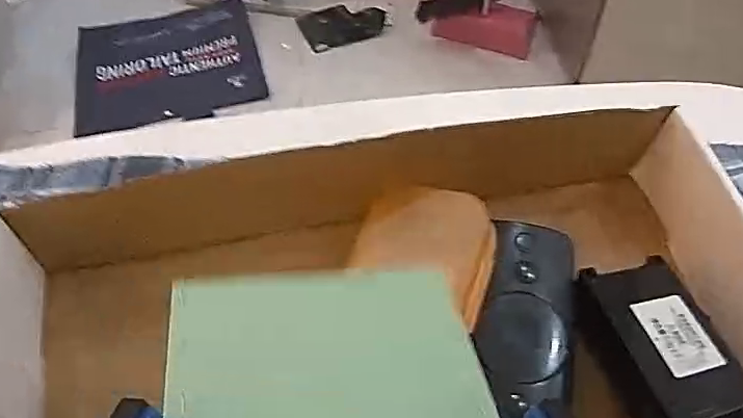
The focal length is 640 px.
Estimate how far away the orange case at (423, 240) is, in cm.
19.8
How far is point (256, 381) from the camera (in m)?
0.137
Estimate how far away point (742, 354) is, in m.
0.188
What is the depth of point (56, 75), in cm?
140.8
